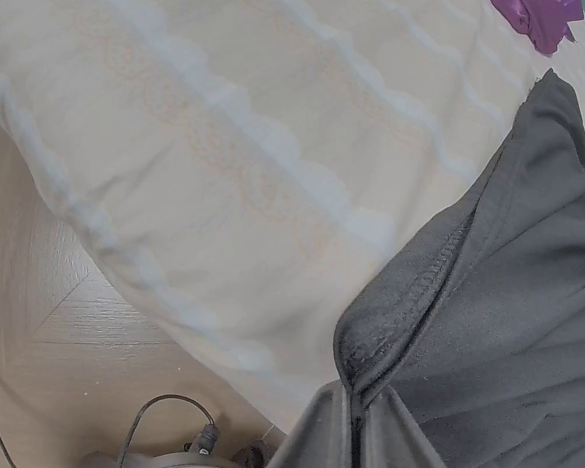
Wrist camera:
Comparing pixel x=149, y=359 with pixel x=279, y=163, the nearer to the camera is pixel x=279, y=163.
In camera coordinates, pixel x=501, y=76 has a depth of 21 cm.
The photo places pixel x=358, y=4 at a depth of 16 cm.
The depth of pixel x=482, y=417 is 13 cm.
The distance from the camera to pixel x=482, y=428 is 13 cm.
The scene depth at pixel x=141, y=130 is 11 cm.
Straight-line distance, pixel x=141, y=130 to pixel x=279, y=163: 6 cm.
